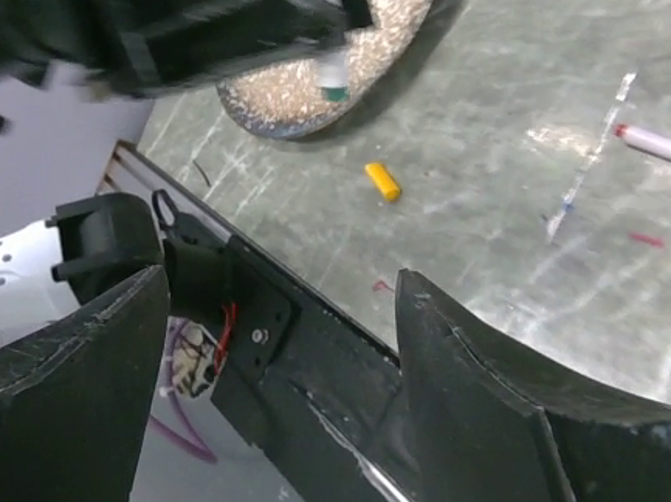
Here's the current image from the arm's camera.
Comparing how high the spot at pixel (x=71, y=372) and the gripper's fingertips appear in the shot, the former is lower.
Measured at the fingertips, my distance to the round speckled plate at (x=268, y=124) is 15.2 in.
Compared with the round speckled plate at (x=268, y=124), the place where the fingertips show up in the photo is lower.
